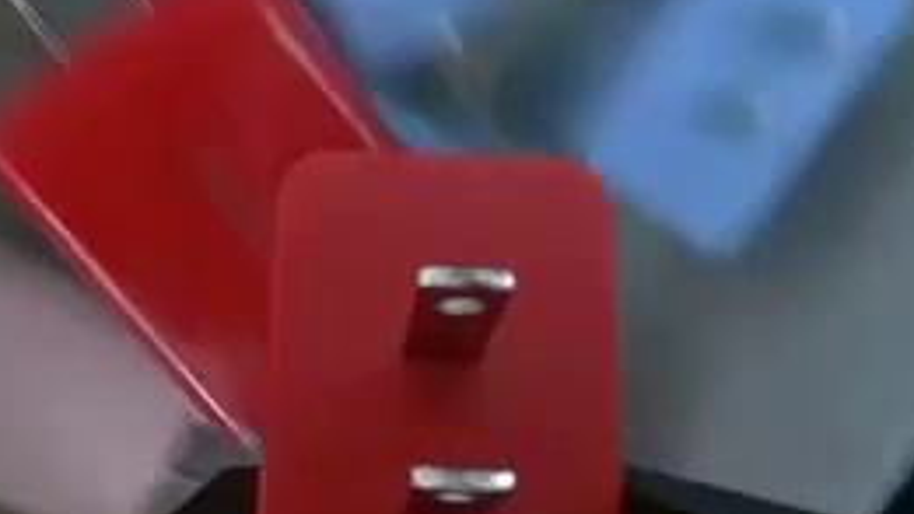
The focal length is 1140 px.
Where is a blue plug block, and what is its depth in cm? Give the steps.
Location: (709, 106)
Opposite edges: (662, 0), (831, 123)
Apparent size = sqrt((831 - 662)^2 + (123 - 0)^2) = 209 px
True size ≈ 2.9 cm
Distance = focal length * true size / apparent size = 1140 * 2.9 / 209 = 15.8 cm
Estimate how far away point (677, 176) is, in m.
0.154
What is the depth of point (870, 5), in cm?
15.1
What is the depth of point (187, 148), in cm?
15.0
